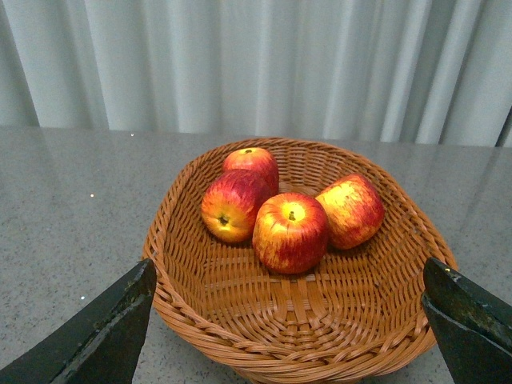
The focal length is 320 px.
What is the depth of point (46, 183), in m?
0.460
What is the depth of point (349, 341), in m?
0.234
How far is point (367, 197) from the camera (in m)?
0.293
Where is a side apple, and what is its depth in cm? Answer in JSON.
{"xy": [234, 199], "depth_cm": 29.8}
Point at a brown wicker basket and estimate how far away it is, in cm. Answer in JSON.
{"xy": [346, 322], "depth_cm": 24.9}
